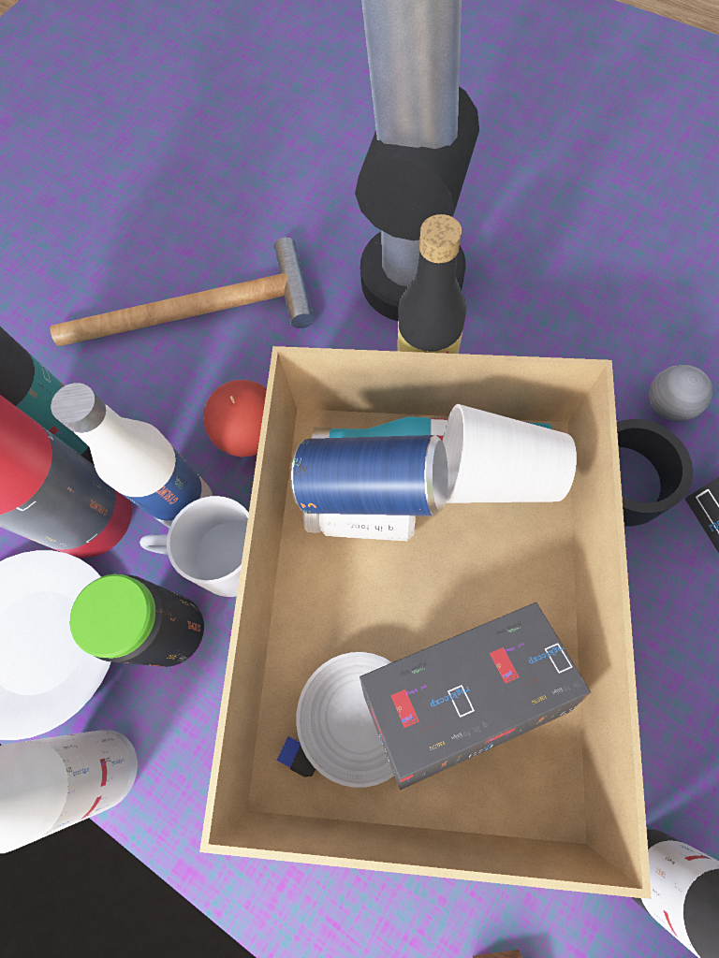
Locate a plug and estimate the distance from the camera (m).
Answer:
[296, 758], 0.515 m

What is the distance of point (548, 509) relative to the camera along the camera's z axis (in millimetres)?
592

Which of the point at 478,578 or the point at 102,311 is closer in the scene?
the point at 478,578

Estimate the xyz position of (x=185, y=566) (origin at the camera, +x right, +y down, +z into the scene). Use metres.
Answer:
(-0.162, 0.082, 0.549)

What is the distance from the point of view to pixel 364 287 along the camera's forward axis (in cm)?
66.8

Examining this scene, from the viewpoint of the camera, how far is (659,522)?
23.01 inches

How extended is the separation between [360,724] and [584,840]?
0.21 m

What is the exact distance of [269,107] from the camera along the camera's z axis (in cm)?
80.2

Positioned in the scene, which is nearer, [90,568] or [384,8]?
[384,8]

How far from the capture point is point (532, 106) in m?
0.78

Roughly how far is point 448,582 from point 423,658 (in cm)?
12.8

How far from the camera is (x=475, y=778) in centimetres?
51.4

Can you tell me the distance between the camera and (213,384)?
662 millimetres

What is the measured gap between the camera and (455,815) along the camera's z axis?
505mm

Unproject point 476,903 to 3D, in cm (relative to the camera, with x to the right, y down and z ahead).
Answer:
(9.6, 35.1, 48.6)

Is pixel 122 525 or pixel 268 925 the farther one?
pixel 122 525

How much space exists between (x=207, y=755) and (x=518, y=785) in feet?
0.91

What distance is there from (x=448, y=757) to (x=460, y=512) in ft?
0.80

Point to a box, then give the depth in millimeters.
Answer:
(471, 693), 439 millimeters
